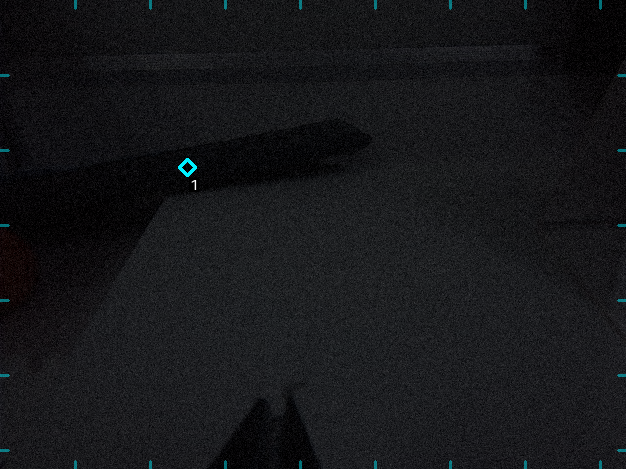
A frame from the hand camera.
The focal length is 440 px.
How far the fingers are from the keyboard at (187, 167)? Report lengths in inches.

14.7 inches

